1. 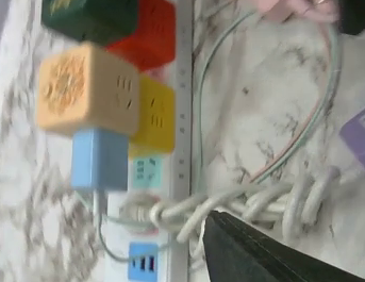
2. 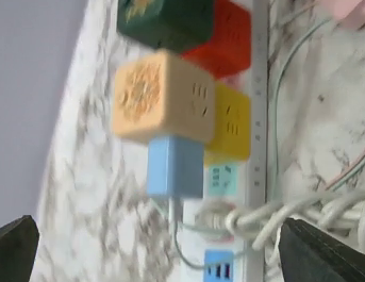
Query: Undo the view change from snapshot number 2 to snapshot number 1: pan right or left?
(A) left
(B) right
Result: A
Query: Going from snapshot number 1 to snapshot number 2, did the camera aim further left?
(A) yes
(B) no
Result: A
